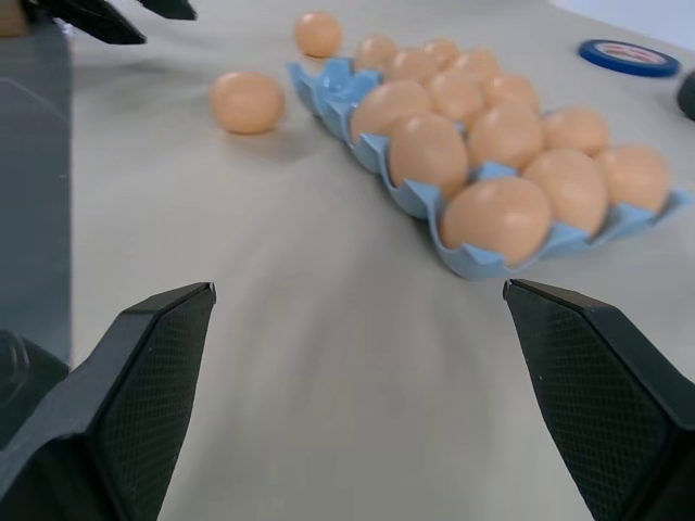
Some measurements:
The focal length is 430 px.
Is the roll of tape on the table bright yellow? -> No, it's blue.
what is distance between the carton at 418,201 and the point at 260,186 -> Roughly 9.7 cm in a straight line.
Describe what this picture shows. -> Two dark gripper fingers reach over a pale table where brown eggs sit in a light blue tray, with a couple of loose eggs and a roll of tape nearby.
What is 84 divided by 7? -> 84 divided by 7 is 12.
